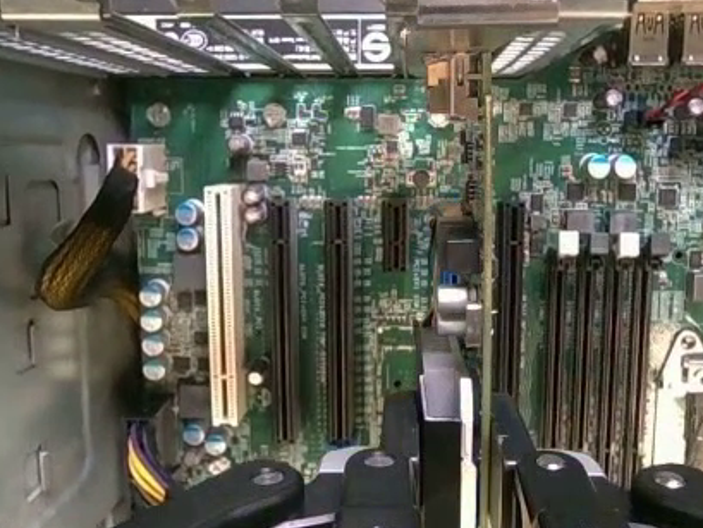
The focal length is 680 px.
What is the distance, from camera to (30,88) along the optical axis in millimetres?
196

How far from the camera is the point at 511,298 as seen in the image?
9.46 inches

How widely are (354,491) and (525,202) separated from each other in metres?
0.16

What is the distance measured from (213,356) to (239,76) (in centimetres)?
10.0

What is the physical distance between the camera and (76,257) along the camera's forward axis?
185 mm

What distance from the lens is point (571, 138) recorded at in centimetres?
23.5

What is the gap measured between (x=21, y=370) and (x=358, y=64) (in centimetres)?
13.5

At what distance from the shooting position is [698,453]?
0.812 feet

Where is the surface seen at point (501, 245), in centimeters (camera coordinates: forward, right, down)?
(23.5, 5.3, -0.7)

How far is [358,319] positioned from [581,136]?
0.342 feet

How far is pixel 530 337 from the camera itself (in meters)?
0.25

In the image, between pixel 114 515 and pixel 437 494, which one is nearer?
pixel 437 494

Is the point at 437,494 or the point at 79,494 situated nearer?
the point at 437,494

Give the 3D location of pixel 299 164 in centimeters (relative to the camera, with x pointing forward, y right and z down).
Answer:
(24.5, -1.8, -3.6)

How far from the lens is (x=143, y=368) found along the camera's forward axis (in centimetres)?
27.6

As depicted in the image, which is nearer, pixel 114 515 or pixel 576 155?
pixel 576 155

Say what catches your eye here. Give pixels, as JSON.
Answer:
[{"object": "gpu", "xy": [454, 325]}]

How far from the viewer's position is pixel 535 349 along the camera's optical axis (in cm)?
24.8
